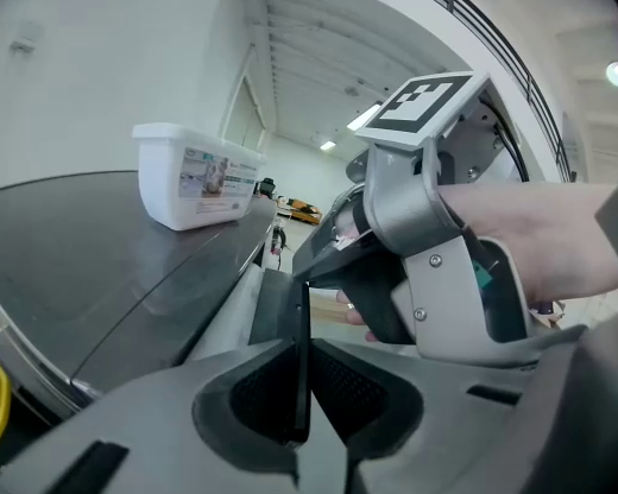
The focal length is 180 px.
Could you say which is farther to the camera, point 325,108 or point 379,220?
point 325,108

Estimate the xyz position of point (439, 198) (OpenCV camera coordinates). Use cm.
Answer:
(5.6, -2.1, 6.7)

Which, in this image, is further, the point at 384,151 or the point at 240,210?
the point at 240,210

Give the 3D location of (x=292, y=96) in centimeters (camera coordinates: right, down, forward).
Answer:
(-26.0, -282.3, 277.1)

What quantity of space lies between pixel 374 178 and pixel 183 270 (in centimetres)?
13.6

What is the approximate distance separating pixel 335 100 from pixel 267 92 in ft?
4.132

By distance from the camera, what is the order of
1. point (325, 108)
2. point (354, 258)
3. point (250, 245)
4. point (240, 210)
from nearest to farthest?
point (354, 258) → point (250, 245) → point (240, 210) → point (325, 108)

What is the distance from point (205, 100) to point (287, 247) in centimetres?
255.6

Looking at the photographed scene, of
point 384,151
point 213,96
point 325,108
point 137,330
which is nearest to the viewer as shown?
point 137,330

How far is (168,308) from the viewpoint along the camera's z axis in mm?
75

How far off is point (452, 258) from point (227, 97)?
231.0cm

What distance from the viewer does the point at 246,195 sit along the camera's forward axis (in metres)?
0.235

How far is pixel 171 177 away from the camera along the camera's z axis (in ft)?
0.396

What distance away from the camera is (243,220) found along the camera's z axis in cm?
25.9

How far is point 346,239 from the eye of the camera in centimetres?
12.0

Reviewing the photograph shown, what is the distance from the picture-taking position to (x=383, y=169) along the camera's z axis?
0.093m

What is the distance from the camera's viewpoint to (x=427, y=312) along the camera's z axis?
0.077 meters

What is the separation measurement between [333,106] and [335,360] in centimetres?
370.1

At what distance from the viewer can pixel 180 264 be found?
0.111m

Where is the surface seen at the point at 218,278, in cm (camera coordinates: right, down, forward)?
(-6.4, 2.2, 11.6)

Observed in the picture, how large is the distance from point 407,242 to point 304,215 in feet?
16.646

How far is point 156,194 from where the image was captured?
128mm

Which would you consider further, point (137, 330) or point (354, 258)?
point (354, 258)
